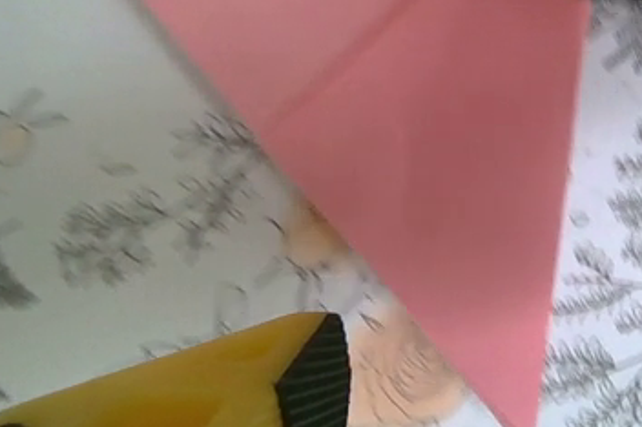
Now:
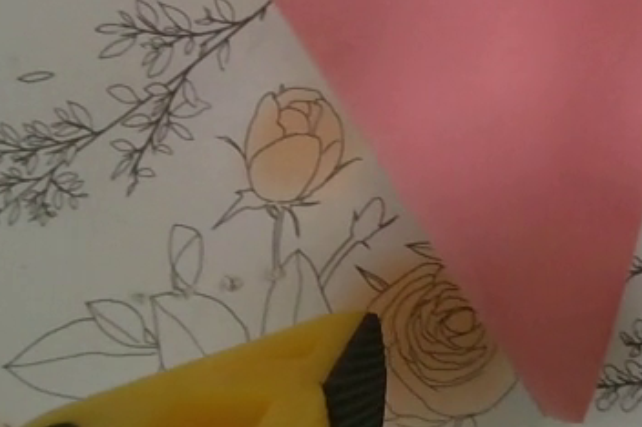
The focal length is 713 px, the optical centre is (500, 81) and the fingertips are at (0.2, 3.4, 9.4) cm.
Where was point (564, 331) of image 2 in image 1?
[502, 357]
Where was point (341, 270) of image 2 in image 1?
[350, 316]
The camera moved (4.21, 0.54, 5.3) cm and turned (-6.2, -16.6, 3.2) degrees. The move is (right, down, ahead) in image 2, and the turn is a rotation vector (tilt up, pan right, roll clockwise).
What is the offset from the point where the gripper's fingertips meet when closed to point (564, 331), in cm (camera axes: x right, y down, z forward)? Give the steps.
Same point in image 1: (502, 357)
Lens distortion: small
With the camera's turn undone = (502, 357) rotated by (6.2, 16.6, -3.2) degrees = (725, 275)
Parallax in x = 725 - 564 = 161 px
Pixels from centre = 725 - 500 = 225 px
Depth = (focal length × move right - pixels from centre × move ahead) / parallax = (713 × 4.21 - 225 × 5.3) / 161 = (3001.73 - 1192.5) / 161 = 1809.23 / 161 = 11.2 cm
Right of the camera = (x - centre x) × depth / focal length = (564 - 500) × 11.2 / 713 = 1.0 cm
Down from the camera = (y - centre y) × depth / focal length = (331 - 81) × 11.2 / 713 = 3.9 cm
Offset = (right, down, depth) - fingertips = (1.0, 3.9, 11.2) - (0.2, 3.4, 9.4) = (0.8, 0.5, 1.8) cm
Between the fingers? maybe
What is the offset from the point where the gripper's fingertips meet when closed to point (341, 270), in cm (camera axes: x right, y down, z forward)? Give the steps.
Same point in image 1: (350, 316)
Lens distortion: small
With the camera's turn undone = (350, 316) rotated by (6.2, 16.6, -3.2) degrees = (571, 232)
Parallax in x = 571 - 341 = 230 px
Pixels from centre = 571 - 500 = 71 px
Depth = (focal length × move right - pixels from centre × move ahead) / parallax = (713 × 4.21 - 71 × 5.3) / 230 = (3001.73 - 376.3) / 230 = 2625.43 / 230 = 11.4 cm
Right of the camera = (x - centre x) × depth / focal length = (341 - 500) × 11.4 / 713 = -2.5 cm
Down from the camera = (y - centre y) × depth / focal length = (270 - 81) × 11.4 / 713 = 3.0 cm
Offset = (right, down, depth) - fingertips = (-2.5, 3.0, 11.4) - (0.2, 3.4, 9.4) = (-2.7, -0.4, 2.0) cm
Between the fingers? no
